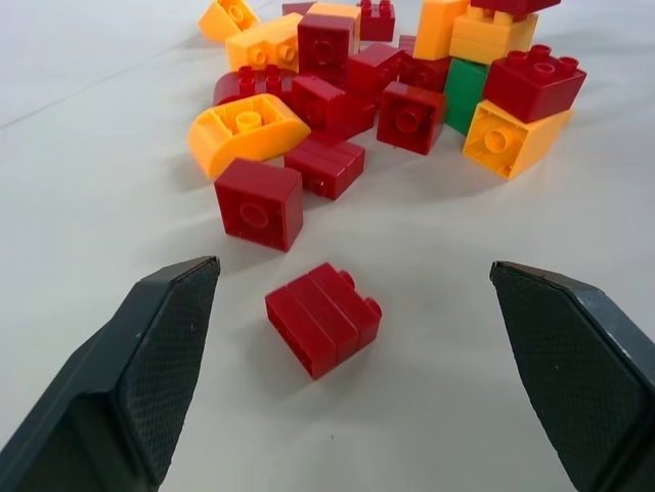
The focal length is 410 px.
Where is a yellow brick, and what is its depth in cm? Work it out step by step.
Position in the image: (504, 144)
Endpoints: (468, 136), (550, 145)
Span in pixels = √((550 - 468)² + (145 - 136)²) = 82 px
Real span ≈ 4.0 cm
Depth = focal length · real span / span in pixels = 410 · 4.0 / 82 = 20.0 cm
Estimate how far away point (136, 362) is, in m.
0.060
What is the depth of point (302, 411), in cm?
12.1
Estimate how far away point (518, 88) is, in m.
0.173
